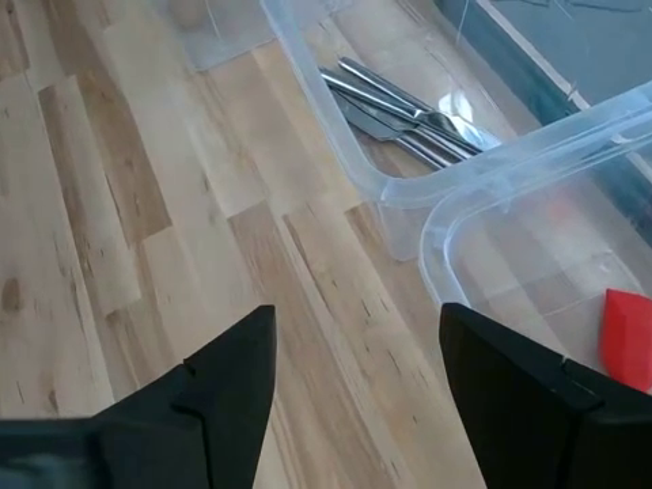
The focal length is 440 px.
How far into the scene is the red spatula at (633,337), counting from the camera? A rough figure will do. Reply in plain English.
Its depth is about 29 centimetres.
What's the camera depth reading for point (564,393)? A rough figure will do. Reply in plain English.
It's 6 centimetres away.
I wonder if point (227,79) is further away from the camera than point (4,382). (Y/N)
Y
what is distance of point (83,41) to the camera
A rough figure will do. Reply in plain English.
49 centimetres, roughly.
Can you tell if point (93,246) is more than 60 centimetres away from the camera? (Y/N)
N
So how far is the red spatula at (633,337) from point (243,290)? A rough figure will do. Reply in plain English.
Approximately 28 centimetres.
